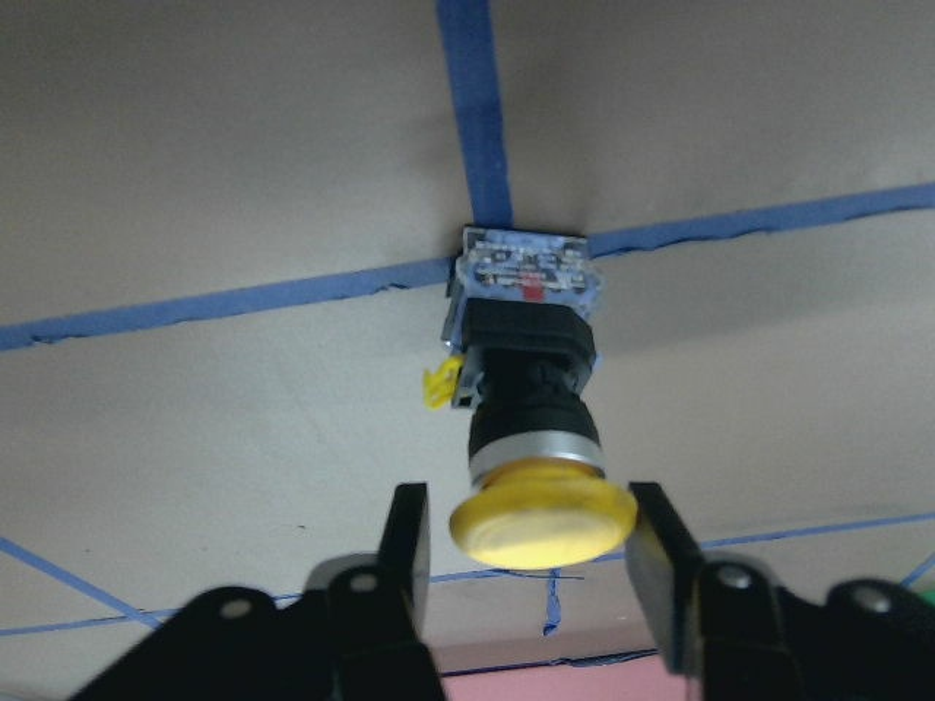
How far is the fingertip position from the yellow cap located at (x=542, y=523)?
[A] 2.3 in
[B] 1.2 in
B
